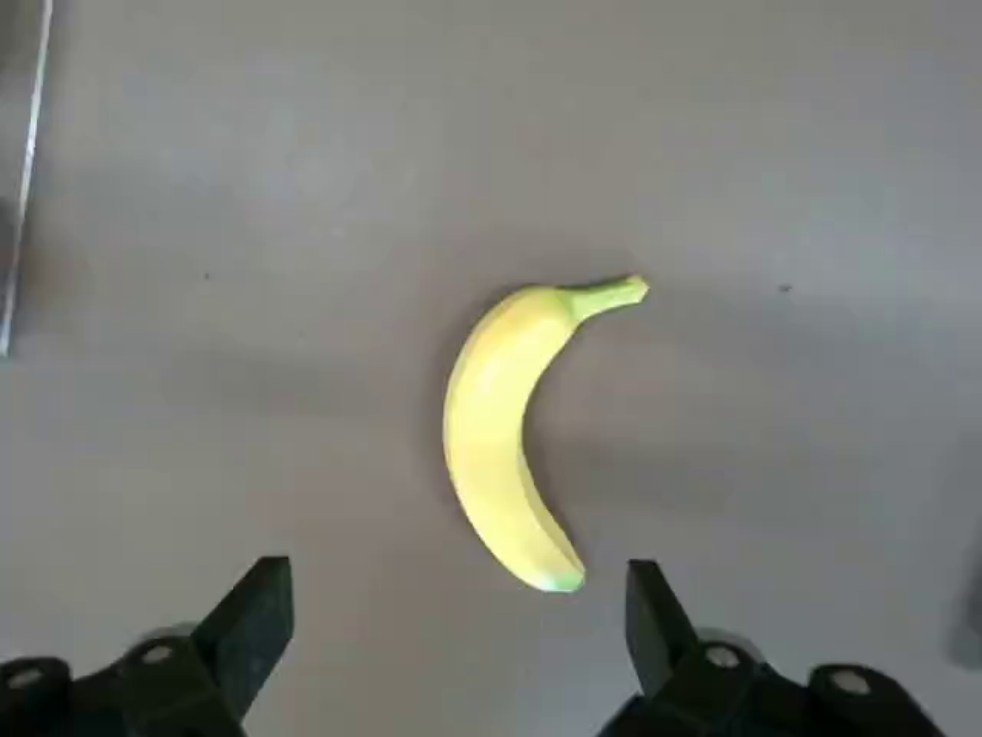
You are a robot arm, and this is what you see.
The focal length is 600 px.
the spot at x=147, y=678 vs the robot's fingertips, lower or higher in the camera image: lower
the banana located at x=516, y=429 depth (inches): 11.6
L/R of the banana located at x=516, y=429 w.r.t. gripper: right
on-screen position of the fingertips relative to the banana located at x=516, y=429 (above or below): below
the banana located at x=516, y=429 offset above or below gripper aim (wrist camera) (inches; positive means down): -0.3
